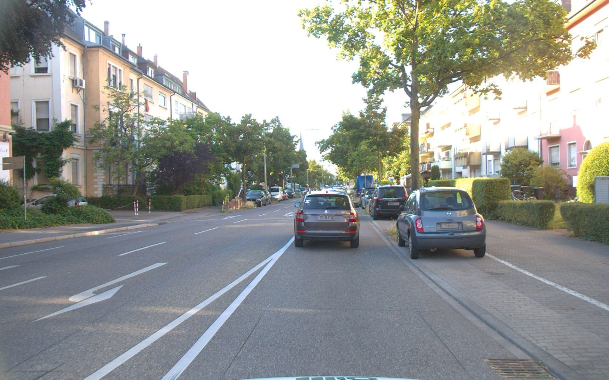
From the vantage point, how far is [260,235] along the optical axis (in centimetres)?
1680

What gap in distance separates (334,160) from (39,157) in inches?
1467

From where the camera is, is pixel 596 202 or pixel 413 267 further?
pixel 596 202

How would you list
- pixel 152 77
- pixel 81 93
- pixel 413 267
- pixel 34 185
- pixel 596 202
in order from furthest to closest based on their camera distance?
pixel 152 77
pixel 81 93
pixel 34 185
pixel 596 202
pixel 413 267

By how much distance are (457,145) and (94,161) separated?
40080 millimetres

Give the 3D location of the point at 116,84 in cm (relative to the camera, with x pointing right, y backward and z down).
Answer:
(-1583, -4198, -804)

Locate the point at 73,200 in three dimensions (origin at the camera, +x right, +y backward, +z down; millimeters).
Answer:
(-11477, -24908, 630)

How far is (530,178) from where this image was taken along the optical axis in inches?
1223

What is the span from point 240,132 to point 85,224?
23.3 meters

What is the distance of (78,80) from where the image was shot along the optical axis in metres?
36.9

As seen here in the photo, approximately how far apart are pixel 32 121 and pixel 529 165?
3320 cm

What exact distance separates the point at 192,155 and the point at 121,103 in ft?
19.4

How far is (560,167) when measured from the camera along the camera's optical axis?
32.6 metres

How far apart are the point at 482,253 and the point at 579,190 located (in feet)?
51.4

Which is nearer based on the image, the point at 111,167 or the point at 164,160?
the point at 164,160

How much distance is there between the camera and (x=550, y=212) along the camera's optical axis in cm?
1694

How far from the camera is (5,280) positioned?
9358mm

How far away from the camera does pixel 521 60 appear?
1323cm

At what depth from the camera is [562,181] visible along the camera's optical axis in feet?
98.2

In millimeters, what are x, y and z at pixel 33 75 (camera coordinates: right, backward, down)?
(-19077, -35333, -7324)

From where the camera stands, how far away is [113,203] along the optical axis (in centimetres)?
3810

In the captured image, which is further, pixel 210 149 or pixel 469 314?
pixel 210 149

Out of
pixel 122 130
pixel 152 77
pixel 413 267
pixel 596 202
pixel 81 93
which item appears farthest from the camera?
pixel 152 77
